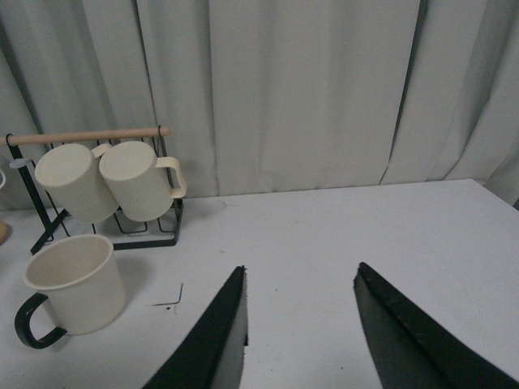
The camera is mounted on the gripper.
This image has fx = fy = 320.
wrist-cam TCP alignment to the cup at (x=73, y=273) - Left by 0.247 metres, down by 0.219 metres
